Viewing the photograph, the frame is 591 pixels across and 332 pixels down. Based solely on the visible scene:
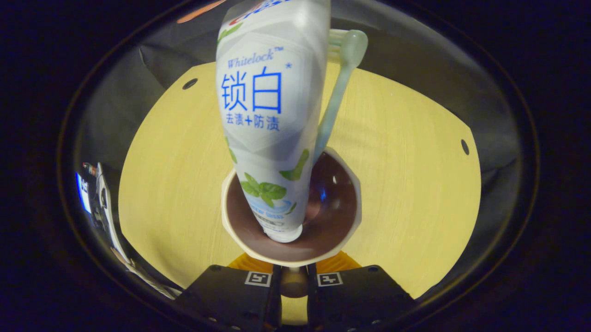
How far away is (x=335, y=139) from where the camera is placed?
0.692 feet

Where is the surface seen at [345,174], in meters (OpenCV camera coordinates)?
(0.028, 0.003, 0.083)

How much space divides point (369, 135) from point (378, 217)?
5.69 inches

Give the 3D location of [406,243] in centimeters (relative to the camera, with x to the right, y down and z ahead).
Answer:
(17.3, 13.2, 15.7)

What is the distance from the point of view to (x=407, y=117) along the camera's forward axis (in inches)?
8.77

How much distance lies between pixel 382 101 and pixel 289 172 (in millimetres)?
300

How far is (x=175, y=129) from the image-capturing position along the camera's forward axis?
0.722 feet

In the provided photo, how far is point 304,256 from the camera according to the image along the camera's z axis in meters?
0.07

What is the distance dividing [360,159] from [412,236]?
0.17m

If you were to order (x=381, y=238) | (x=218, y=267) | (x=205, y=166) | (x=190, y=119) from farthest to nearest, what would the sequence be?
(x=190, y=119)
(x=205, y=166)
(x=381, y=238)
(x=218, y=267)

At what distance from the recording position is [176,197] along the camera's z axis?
0.597ft

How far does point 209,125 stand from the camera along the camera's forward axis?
0.701ft

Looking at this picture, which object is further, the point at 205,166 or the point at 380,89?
the point at 380,89

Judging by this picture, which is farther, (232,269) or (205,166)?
(205,166)

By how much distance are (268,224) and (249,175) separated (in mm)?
36

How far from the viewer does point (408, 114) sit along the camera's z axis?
0.738 feet

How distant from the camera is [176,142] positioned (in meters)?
0.21

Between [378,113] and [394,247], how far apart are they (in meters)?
0.26

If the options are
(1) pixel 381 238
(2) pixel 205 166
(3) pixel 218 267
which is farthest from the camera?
(2) pixel 205 166

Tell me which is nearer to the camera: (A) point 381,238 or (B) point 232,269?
(B) point 232,269

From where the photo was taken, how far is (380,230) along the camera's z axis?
0.17 m

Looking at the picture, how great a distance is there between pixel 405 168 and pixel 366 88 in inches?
7.87

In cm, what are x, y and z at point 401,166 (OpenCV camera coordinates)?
(16.9, -0.7, 19.6)
